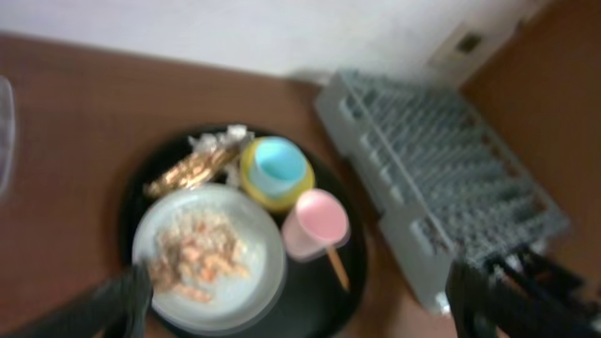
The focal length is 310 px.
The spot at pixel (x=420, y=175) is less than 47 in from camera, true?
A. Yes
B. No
A
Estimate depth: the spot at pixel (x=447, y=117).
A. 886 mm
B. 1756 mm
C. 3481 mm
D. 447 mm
A
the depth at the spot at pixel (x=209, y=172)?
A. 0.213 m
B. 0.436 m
B
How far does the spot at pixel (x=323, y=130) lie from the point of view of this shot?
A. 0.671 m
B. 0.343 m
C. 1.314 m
A
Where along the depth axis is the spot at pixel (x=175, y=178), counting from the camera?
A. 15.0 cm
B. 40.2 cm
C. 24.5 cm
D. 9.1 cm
B
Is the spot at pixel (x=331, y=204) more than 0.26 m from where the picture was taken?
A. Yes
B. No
A
